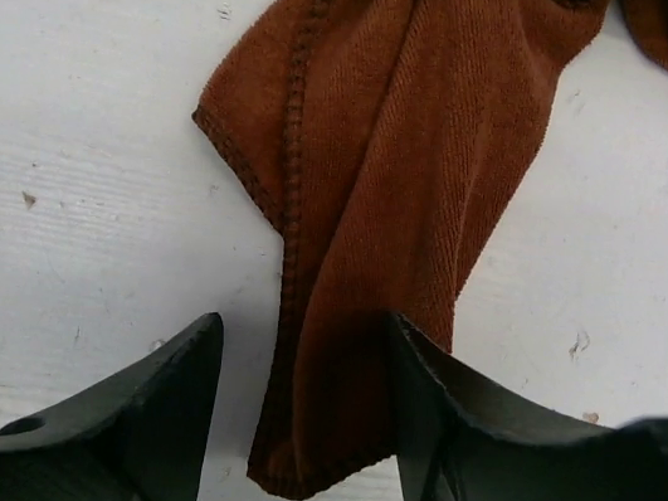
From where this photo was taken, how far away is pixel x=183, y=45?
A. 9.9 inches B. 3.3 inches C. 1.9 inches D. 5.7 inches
D

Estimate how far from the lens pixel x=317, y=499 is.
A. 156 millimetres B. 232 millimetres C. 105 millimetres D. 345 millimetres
A

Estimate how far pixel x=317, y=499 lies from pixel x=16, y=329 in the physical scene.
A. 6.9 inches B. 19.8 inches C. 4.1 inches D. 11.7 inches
C

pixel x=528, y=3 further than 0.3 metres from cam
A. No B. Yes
A

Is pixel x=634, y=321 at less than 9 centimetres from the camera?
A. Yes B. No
B

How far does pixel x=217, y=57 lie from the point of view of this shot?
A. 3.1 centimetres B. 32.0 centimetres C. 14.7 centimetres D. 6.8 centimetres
C

